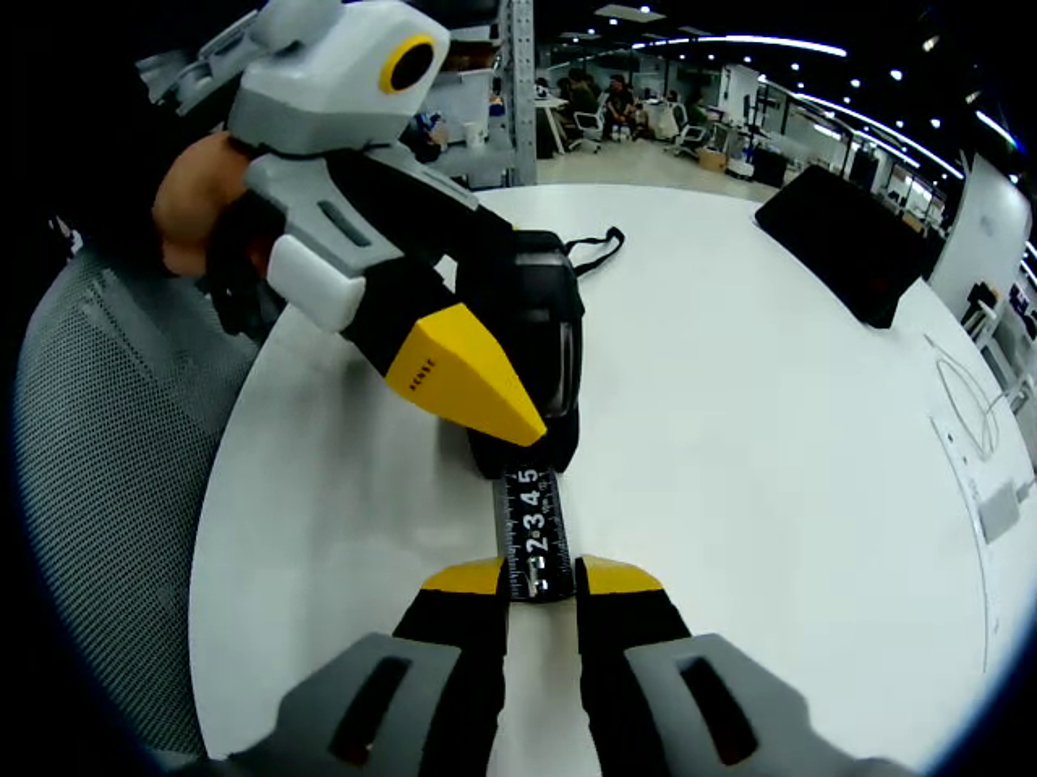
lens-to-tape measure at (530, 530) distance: 0.117 metres
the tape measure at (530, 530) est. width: 0.023 metres
